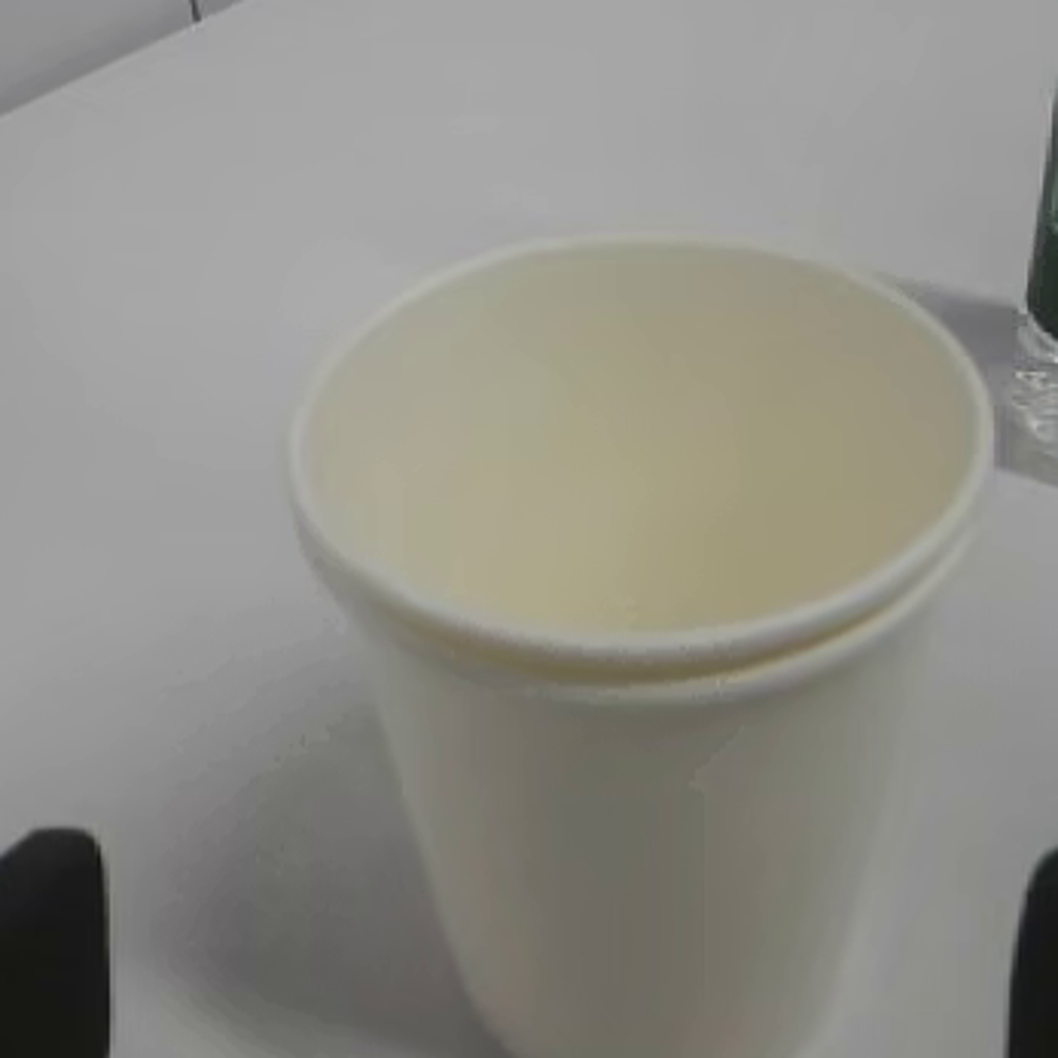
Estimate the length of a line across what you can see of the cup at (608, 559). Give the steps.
Actual size ≈ 10.1 cm
Edges: (476, 1007), (702, 244)
Size in the image = sqrt((702 - 476)^2 + (1007 - 244)^2) = 796 px
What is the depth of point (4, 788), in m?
0.239
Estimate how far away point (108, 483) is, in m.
0.303
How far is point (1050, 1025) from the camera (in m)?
0.112
